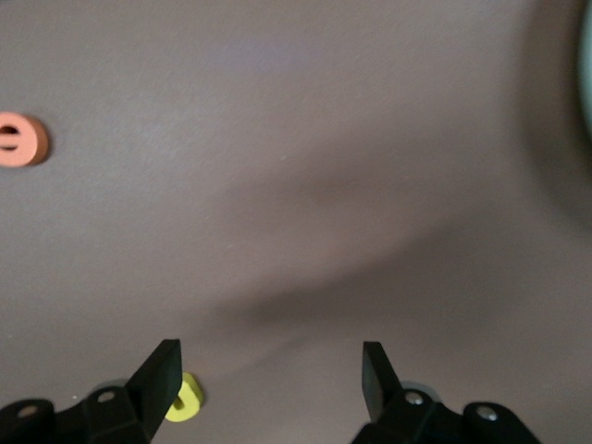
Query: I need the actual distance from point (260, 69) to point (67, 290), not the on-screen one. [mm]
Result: roughly 160mm
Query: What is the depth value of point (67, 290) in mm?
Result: roughly 198mm
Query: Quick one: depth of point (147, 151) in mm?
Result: roughly 186mm
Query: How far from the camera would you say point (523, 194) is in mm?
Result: roughly 195mm
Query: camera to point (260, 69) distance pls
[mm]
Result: roughly 180mm
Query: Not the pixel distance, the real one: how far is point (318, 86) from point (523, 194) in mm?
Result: roughly 126mm
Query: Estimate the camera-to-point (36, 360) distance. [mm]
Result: roughly 205mm
